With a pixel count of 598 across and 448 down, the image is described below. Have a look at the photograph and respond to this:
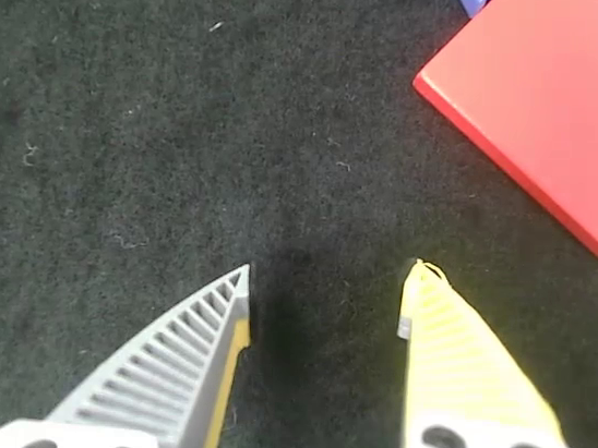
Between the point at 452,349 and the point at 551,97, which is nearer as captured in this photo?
the point at 452,349

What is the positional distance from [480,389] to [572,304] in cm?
6.0

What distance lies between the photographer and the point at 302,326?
135 millimetres

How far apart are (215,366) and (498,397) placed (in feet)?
0.168

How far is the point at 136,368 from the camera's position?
0.090 meters

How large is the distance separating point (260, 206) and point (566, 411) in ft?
0.315

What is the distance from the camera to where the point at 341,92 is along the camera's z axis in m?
0.137

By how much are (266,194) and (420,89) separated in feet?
0.166

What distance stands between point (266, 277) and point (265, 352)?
0.066ft

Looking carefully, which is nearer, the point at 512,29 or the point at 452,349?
the point at 452,349

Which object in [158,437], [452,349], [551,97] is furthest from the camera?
[551,97]

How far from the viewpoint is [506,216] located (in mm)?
136

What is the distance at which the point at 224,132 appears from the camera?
137 mm

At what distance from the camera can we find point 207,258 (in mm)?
135

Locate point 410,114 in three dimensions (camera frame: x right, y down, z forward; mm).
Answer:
(31, -30, 137)

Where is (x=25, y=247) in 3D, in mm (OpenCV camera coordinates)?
(-76, 7, 136)

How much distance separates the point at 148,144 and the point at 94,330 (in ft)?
0.175

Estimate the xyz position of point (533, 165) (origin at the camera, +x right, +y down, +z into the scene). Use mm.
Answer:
(59, -15, 128)

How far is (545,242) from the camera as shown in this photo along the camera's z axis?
13.5 centimetres

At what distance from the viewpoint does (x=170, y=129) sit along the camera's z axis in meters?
0.137

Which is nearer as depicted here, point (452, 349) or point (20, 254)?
point (452, 349)

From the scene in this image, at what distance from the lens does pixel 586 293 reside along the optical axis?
0.443 feet

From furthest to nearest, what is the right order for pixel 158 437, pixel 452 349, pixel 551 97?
1. pixel 551 97
2. pixel 452 349
3. pixel 158 437
